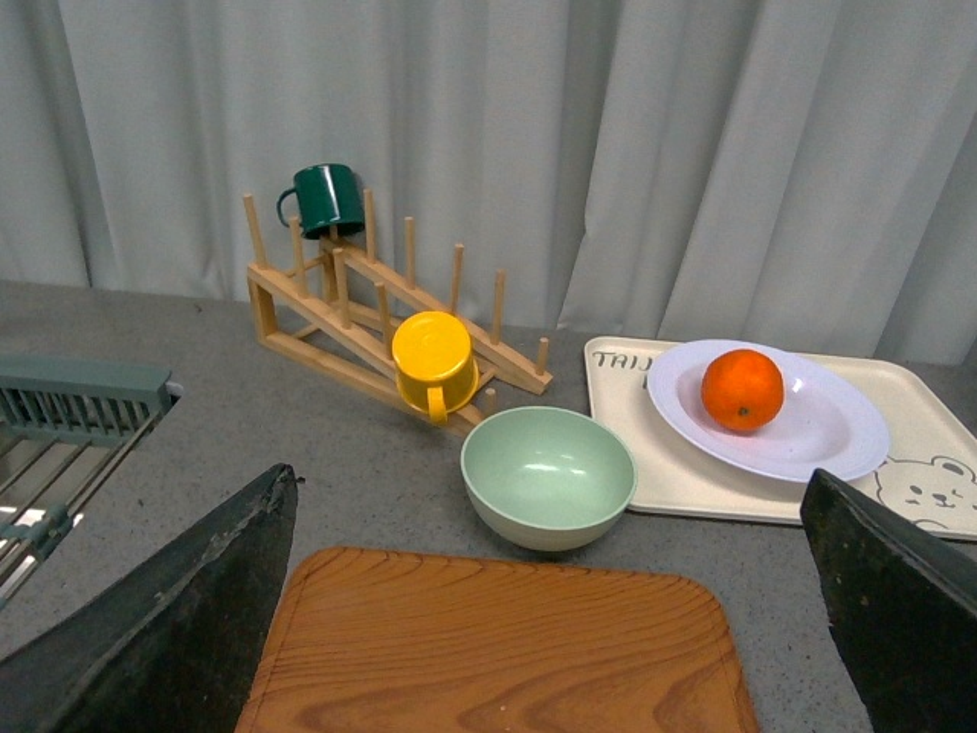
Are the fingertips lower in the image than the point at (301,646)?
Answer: No.
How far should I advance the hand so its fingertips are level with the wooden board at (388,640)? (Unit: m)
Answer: The wooden board at (388,640): 0.17 m.
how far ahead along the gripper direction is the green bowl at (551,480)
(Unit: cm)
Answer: The green bowl at (551,480): 33 cm.
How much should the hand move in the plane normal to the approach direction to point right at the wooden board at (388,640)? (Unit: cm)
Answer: Shift 7 cm left and 27 cm down.
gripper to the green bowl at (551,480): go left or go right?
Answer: I'm going with right.
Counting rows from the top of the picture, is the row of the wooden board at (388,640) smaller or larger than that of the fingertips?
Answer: The row number is larger for the wooden board at (388,640).
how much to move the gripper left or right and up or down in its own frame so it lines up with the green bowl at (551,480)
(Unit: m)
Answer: You'd move 0.05 m right and 0.27 m down.
